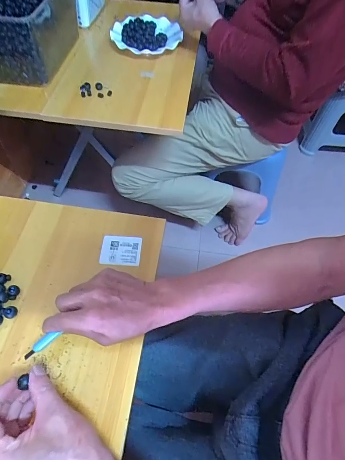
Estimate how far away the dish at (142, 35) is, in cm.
73.9
